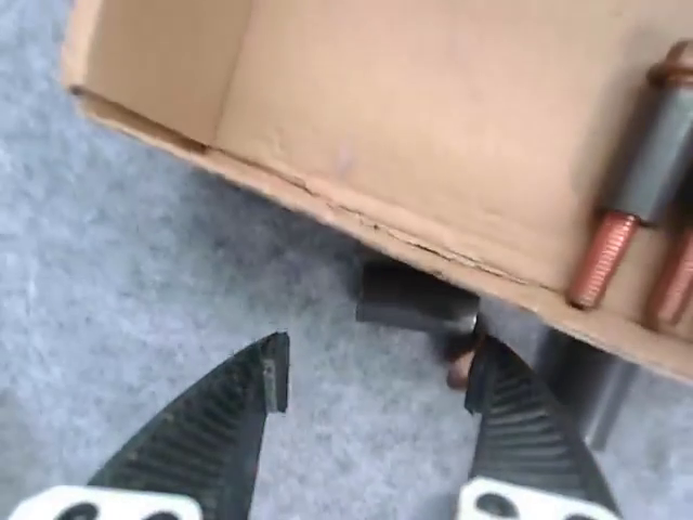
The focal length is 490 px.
**Question:** What depth would a depth sensor at the camera report for the spot at pixel [627, 372]?
**Answer:** 14.2 centimetres

**Question:** Which has the larger distance to the camera, the dark sleeve located at [410, 299] or the spot at pixel [79, 182]?
**Answer:** the spot at pixel [79, 182]

**Question:** Now find how far the spot at pixel [499, 349] is from the dark sleeve located at [410, 299].
**Answer:** 3.1 centimetres

**Question:** Can you see whether the spot at pixel [499, 349] or the spot at pixel [658, 276] is farther from the camera?
**Answer:** the spot at pixel [658, 276]

**Question:** Pick the nearer of the spot at pixel [574, 498] and the spot at pixel [449, 43].
**Answer:** the spot at pixel [574, 498]

